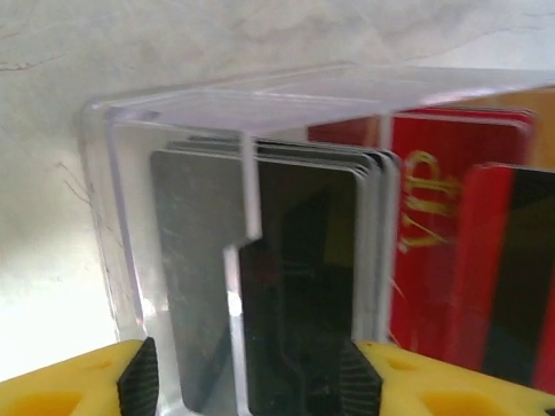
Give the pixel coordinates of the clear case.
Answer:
(230, 135)

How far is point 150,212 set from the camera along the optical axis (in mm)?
126

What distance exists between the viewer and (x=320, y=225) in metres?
0.098

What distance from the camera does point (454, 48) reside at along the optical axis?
198 millimetres

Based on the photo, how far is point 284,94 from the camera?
0.423 ft

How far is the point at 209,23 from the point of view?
121mm

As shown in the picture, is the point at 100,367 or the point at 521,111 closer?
the point at 100,367

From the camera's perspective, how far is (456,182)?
115 millimetres

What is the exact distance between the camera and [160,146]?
12.2 centimetres

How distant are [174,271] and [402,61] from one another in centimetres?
11.9

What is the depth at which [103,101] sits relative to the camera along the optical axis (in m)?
0.108

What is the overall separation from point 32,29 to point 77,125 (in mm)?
23

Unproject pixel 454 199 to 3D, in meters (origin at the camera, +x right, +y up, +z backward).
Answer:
(0.045, 0.002, -0.117)

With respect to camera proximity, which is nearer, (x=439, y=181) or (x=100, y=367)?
(x=100, y=367)

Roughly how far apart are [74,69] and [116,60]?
0.034 feet

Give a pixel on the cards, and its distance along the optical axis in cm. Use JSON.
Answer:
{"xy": [448, 250], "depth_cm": 12.2}

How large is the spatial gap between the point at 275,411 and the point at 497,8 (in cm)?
19.9

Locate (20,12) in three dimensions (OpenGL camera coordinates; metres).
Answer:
(-0.056, 0.042, -0.091)
